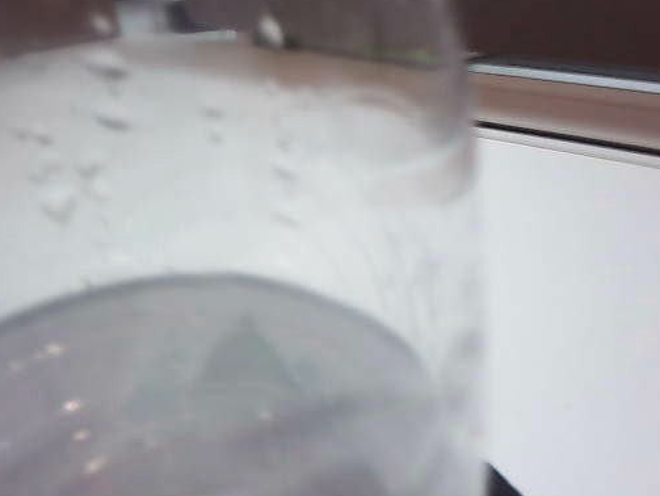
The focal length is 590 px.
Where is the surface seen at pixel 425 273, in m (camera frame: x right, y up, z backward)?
(0.049, -0.013, -0.305)

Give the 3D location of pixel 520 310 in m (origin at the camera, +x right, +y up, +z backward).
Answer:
(0.085, -0.028, -0.272)

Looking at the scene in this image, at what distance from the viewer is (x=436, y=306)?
28.0cm

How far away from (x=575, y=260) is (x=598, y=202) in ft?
0.22

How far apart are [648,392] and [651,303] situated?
0.194 feet

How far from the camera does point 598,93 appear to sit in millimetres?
519

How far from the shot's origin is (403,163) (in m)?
0.42

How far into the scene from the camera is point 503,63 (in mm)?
573

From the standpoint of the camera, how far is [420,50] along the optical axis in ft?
1.97

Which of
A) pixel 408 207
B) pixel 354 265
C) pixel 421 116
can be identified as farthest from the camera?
pixel 421 116

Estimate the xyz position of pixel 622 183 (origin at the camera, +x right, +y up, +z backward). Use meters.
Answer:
(0.179, 0.040, -0.374)

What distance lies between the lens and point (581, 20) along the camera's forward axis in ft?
1.65

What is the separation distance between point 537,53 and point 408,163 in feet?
0.68

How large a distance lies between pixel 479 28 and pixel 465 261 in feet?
1.09

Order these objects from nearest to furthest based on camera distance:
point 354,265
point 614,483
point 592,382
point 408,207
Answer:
point 614,483 < point 592,382 < point 354,265 < point 408,207

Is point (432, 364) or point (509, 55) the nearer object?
point (432, 364)

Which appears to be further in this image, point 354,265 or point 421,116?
point 421,116

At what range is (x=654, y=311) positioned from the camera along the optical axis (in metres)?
0.27

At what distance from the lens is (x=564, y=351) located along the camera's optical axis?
247mm

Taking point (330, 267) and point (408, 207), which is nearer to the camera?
point (330, 267)

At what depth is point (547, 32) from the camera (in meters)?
0.52

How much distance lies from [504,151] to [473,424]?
10.09 inches
